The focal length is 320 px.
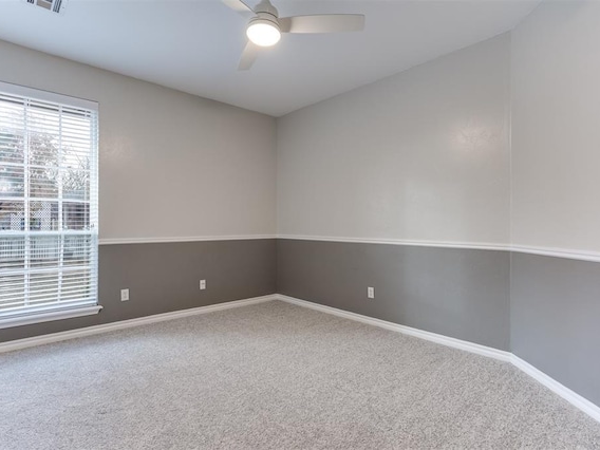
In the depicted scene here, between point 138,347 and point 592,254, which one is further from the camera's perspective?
point 138,347

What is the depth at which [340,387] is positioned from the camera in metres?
2.21

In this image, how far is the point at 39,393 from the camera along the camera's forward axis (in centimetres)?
206

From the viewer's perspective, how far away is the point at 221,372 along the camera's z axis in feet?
7.90

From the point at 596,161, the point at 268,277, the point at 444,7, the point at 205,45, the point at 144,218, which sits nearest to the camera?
the point at 596,161

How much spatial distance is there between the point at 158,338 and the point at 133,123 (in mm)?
2259

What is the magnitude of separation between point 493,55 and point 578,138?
3.59 feet

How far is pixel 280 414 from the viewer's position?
1887mm

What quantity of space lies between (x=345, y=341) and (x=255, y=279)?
1.83 meters

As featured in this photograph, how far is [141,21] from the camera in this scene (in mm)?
2446

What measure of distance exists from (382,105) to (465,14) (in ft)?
3.80

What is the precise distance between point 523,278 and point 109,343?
3.56 metres

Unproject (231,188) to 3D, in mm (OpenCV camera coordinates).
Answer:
(-916, -484, 4297)

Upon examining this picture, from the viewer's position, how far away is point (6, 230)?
8.97ft

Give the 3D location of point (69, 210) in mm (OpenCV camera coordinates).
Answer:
(-2239, -137, 3074)

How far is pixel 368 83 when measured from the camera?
11.9 feet

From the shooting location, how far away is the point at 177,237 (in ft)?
12.4

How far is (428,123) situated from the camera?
314 centimetres

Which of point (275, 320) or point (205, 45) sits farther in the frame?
point (275, 320)

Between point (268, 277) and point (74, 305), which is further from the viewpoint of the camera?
point (268, 277)

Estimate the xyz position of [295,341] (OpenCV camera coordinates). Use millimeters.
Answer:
(-50, 1106, 3062)

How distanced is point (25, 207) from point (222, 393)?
2.42 metres

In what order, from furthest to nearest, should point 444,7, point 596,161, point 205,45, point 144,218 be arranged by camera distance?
point 144,218 > point 205,45 > point 444,7 > point 596,161
